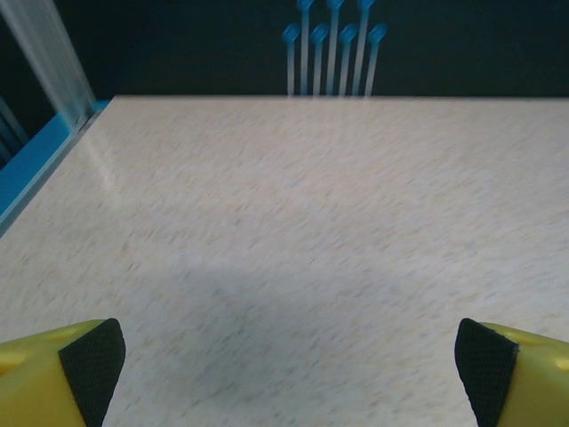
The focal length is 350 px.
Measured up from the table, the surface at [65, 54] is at 2.5 in.
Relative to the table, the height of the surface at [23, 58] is 2.9 in.
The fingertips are 5.9 in off the table.
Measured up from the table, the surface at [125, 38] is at 3.2 in.
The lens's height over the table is 9.5 in.
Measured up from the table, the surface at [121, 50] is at 2.6 in.
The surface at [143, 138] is 0.0 in above the table.
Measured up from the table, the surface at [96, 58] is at 2.1 in.
